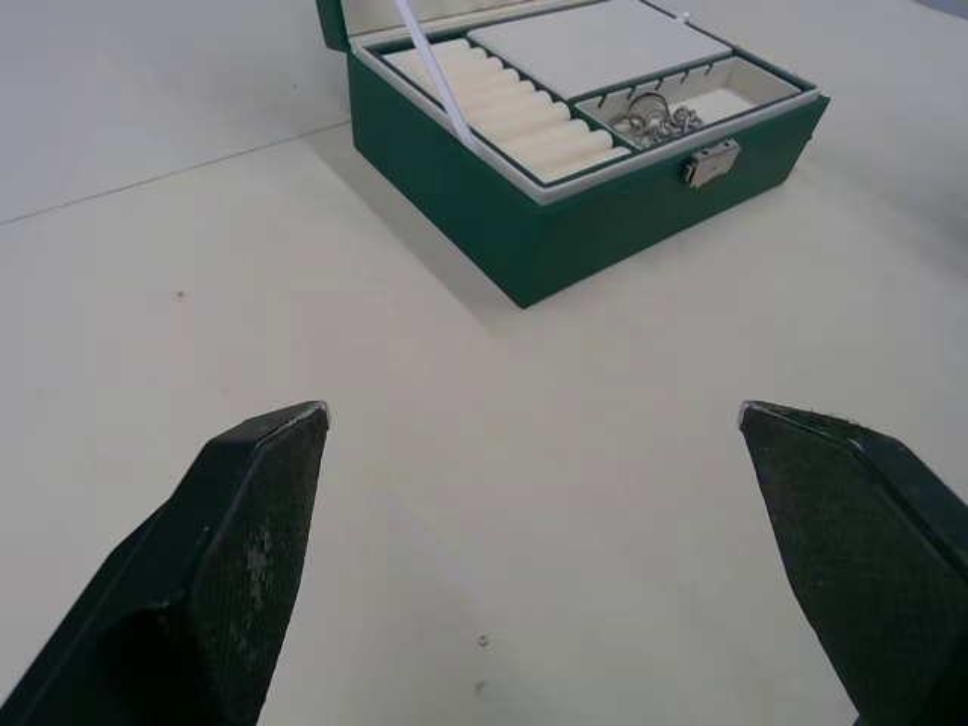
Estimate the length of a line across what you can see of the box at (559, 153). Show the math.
Physical span ≈ 26.4 cm
Opposite edges: (362, 153), (799, 153)
Span in the image = 799 − 362 = 437 px
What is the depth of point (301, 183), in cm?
33.5
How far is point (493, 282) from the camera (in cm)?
29.6
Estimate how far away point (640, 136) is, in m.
0.319
